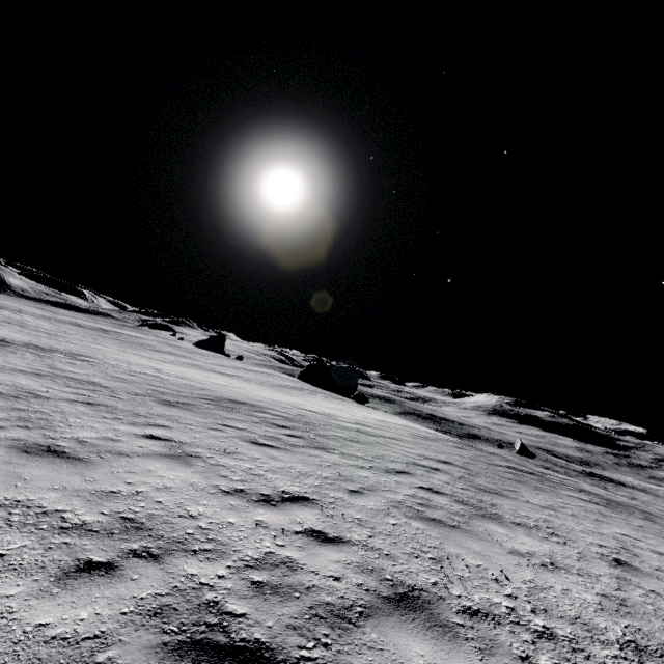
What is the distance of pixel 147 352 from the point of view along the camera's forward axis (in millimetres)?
37969

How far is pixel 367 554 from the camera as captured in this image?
3.84 meters

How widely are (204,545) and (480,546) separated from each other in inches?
155

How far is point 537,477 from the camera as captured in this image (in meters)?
15.1

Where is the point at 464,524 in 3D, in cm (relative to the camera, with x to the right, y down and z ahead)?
(225, 327, 565)

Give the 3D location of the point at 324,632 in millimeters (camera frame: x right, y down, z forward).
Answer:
(-58, 2246, 2482)

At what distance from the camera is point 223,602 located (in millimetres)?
2586

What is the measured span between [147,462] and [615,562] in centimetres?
794

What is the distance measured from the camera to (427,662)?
2480 millimetres

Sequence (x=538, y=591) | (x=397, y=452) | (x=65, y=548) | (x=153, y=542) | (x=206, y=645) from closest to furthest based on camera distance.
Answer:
(x=206, y=645) < (x=65, y=548) < (x=153, y=542) < (x=538, y=591) < (x=397, y=452)

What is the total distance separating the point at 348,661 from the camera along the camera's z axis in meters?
2.32

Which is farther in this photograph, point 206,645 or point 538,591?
point 538,591

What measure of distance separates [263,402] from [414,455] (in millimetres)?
8014

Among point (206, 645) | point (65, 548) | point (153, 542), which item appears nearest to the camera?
point (206, 645)

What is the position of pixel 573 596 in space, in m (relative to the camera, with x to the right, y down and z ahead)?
(2.93, 3.21, 4.03)

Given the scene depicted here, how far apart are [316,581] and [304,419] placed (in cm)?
1051

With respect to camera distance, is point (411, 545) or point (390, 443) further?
point (390, 443)

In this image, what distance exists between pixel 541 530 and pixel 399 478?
280 centimetres

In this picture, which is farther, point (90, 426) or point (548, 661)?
point (90, 426)

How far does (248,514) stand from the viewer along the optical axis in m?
4.12

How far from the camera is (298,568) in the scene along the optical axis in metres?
3.26

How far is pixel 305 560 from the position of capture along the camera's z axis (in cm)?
341

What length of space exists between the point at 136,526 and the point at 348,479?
405 cm
